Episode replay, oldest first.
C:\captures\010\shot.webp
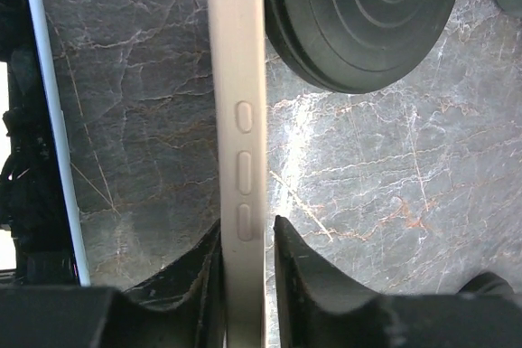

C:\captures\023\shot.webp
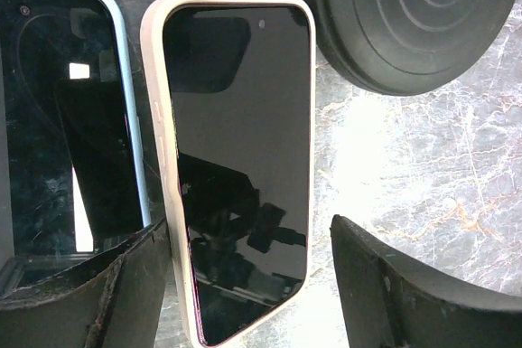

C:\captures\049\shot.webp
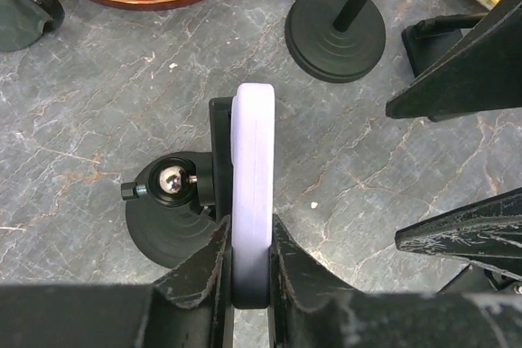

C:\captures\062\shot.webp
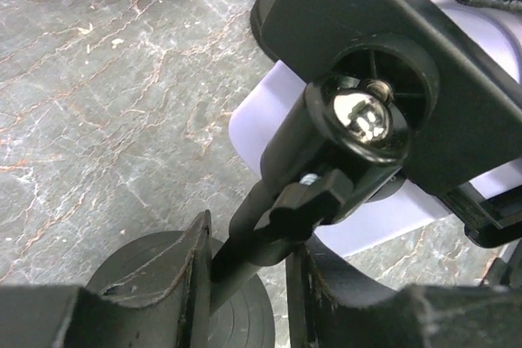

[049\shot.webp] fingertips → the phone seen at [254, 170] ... 42 mm
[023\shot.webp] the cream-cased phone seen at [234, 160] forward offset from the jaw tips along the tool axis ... 18 mm
